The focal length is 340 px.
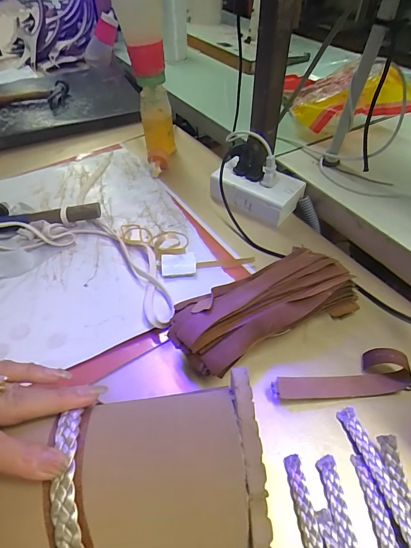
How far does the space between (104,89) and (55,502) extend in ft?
2.708

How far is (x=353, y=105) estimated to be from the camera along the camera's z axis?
455 mm

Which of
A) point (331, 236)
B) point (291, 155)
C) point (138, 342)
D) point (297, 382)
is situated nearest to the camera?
point (297, 382)

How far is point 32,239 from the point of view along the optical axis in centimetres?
44.3

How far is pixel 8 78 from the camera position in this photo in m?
0.881

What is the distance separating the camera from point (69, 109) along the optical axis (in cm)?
69.9

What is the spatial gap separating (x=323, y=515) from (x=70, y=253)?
15.13 inches

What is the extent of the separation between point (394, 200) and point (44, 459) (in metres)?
0.475

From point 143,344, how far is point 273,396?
0.137 meters

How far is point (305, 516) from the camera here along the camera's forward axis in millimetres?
245

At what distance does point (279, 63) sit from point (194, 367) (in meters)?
0.364

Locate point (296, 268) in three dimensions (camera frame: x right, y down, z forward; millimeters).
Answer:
(93, -6, 345)

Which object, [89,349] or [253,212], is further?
[253,212]

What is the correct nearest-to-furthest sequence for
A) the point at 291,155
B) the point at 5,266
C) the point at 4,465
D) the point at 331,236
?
the point at 4,465 → the point at 5,266 → the point at 331,236 → the point at 291,155

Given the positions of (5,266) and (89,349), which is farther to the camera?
(5,266)

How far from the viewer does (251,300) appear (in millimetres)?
319

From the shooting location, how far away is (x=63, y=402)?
0.658 ft

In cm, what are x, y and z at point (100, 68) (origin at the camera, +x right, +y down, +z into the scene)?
(-27.1, -53.1, 87.4)

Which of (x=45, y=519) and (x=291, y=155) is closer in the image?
(x=45, y=519)

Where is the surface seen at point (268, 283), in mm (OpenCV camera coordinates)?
(62, 9, 329)

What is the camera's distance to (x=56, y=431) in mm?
185

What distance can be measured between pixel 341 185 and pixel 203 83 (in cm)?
60.8

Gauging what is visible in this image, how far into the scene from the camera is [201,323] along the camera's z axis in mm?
301
